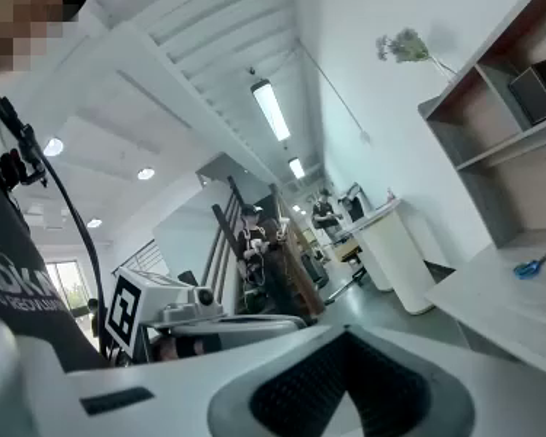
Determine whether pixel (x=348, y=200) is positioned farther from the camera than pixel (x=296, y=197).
No
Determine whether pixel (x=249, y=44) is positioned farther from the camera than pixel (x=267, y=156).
No
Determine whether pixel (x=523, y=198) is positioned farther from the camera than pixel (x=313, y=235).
No
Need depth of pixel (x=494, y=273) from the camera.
38 centimetres
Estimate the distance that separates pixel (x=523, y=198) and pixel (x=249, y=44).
210 centimetres
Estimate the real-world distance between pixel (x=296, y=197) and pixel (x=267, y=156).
86 centimetres
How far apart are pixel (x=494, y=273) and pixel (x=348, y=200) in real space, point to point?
241 centimetres
